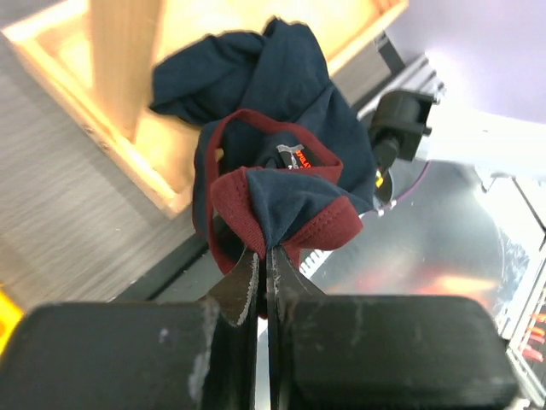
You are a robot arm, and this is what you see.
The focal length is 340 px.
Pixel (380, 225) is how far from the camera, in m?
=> 0.557m
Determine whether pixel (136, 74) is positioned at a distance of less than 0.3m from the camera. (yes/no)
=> yes
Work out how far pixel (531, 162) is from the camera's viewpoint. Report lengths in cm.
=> 37.5cm
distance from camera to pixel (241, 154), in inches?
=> 12.8in
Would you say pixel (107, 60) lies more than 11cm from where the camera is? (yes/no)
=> yes
